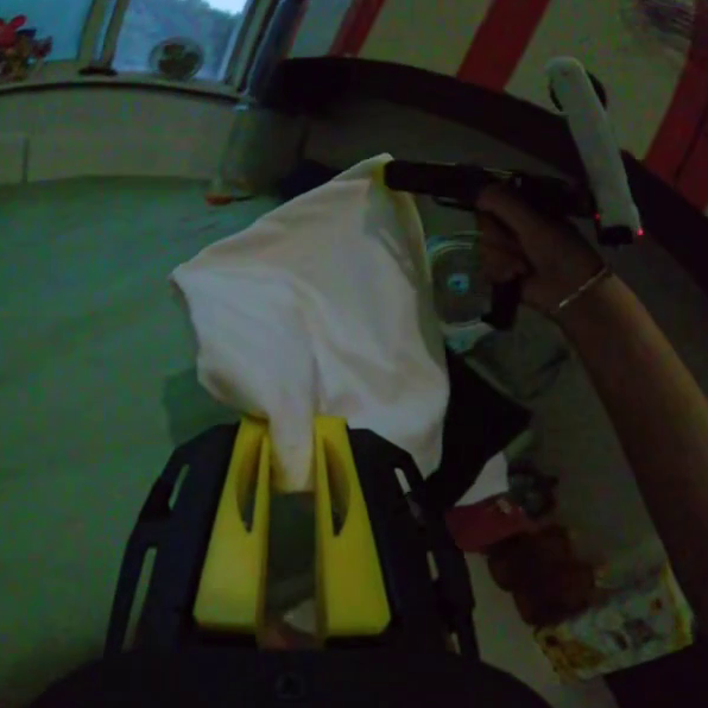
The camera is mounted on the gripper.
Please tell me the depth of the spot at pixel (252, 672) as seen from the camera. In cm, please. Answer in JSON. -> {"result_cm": 3.5}
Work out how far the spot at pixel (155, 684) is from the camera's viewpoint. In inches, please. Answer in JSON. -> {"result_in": 1.1}
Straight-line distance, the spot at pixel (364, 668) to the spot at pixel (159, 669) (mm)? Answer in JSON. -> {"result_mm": 36}
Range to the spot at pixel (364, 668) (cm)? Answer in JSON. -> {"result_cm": 3.9}
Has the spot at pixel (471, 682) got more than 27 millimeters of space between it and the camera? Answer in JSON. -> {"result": true}
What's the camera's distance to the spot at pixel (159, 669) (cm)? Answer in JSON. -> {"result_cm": 3.1}
